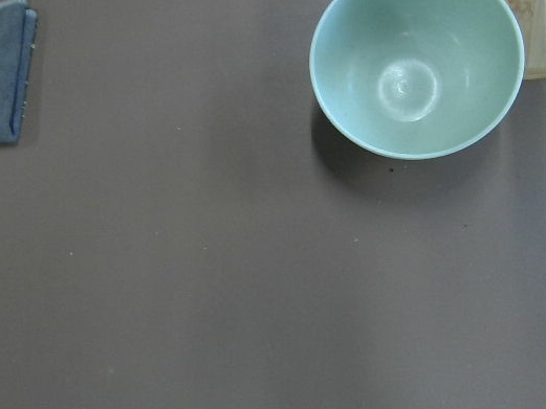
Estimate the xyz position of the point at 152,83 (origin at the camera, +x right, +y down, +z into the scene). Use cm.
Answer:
(-9.8, -9.9, 39.7)

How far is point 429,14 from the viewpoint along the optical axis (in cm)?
33.8

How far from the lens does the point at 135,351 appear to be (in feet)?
1.224

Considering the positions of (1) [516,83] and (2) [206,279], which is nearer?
(1) [516,83]

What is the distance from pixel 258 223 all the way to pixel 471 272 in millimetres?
157

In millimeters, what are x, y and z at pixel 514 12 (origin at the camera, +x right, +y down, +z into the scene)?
(177, -142, 345)

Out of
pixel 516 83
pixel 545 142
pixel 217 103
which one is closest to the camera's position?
pixel 516 83

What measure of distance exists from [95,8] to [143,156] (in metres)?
0.139

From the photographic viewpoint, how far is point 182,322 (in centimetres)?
36.9

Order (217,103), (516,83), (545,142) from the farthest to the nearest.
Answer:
(217,103)
(545,142)
(516,83)

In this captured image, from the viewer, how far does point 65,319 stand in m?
0.386

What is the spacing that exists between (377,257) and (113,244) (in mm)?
204

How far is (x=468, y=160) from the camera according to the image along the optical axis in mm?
347

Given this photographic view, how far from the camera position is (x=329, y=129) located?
367 millimetres

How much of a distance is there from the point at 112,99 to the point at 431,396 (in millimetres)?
332

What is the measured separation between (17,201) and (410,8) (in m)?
0.343

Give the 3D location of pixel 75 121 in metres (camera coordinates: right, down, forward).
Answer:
(-0.162, -0.068, 0.404)

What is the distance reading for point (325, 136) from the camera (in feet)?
1.205

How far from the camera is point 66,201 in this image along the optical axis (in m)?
0.397

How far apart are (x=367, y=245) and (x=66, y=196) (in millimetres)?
242

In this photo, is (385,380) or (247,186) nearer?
(385,380)

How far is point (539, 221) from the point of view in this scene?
333 mm
